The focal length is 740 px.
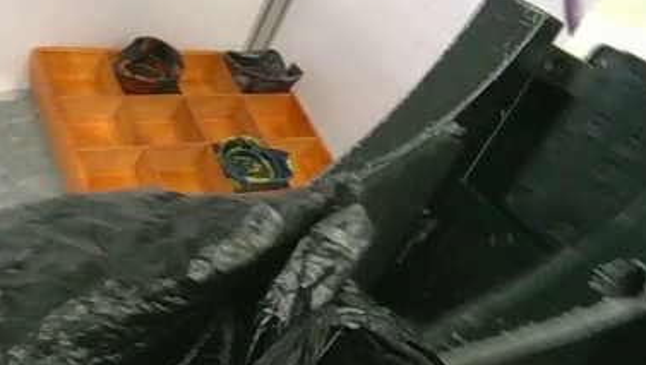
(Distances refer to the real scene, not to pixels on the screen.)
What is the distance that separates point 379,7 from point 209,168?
0.992 ft

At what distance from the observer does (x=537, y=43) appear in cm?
19.6

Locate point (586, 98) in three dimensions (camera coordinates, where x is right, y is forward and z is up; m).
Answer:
(0.067, 0.197, 0.021)

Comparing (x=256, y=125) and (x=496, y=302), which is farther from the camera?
(x=256, y=125)

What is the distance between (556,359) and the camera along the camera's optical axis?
16.2 cm

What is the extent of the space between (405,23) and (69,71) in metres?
0.42

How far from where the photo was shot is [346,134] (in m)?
1.05

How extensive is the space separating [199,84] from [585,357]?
0.90m

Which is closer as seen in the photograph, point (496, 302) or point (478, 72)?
point (496, 302)

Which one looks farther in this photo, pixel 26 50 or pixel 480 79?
pixel 26 50

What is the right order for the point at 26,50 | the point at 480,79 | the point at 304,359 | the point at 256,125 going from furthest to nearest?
the point at 256,125, the point at 26,50, the point at 480,79, the point at 304,359

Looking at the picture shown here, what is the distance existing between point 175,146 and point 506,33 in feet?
2.37

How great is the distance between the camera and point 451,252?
0.690 ft

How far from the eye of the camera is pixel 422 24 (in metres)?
0.93

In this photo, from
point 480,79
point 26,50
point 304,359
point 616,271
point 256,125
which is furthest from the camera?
point 256,125

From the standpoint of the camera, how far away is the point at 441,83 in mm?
201

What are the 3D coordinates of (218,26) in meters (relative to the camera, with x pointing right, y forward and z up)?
(-0.152, 1.060, 0.221)

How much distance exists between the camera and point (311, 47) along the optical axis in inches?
42.03

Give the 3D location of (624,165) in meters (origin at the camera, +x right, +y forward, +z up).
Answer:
(0.072, 0.187, 0.004)

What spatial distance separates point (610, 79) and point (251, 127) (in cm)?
80.4

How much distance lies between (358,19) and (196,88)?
0.24m

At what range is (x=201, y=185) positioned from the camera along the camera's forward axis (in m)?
0.90

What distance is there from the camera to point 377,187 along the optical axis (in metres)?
0.19
